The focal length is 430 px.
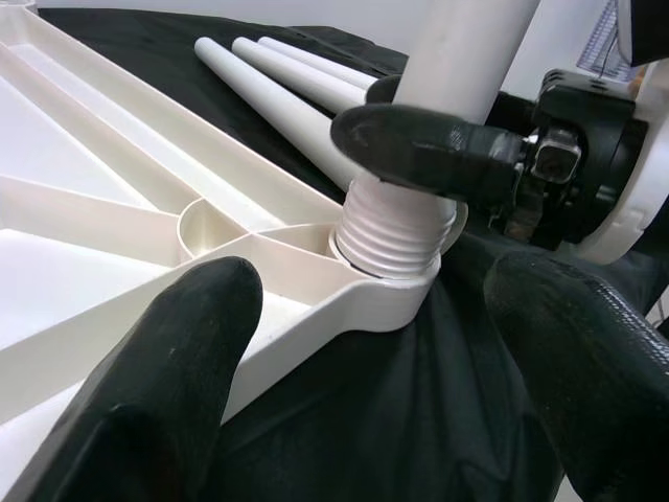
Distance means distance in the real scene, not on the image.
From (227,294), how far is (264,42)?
17.90 inches

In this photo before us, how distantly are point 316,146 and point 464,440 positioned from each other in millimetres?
192

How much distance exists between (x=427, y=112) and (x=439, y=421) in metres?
0.119

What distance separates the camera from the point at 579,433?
6.7 centimetres

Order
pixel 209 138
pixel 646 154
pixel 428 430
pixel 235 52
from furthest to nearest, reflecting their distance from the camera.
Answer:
pixel 235 52, pixel 209 138, pixel 428 430, pixel 646 154

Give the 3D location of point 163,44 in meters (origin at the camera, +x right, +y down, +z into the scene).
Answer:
(-0.182, -0.216, 0.440)

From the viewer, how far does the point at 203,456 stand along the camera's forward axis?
0.219ft

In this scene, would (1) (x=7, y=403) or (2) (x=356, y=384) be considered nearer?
(1) (x=7, y=403)

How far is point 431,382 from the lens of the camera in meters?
0.182

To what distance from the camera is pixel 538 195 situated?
0.135m

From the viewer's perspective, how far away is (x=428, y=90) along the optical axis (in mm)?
147

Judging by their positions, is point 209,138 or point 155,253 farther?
point 209,138

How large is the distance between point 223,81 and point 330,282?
0.284m

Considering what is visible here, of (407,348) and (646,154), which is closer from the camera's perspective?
(646,154)

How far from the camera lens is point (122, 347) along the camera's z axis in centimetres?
6.3

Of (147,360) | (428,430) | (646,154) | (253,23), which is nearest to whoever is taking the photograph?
(147,360)

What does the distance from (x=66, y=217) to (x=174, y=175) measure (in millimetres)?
56

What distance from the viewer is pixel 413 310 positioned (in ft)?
0.661

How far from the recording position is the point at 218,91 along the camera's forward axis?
379mm

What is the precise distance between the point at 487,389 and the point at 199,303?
153mm

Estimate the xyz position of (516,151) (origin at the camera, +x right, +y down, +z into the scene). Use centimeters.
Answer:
(5.5, -3.0, 12.9)

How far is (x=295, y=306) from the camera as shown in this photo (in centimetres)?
19.6

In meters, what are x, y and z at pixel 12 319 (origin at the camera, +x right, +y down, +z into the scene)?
(-0.129, 0.028, 0.166)
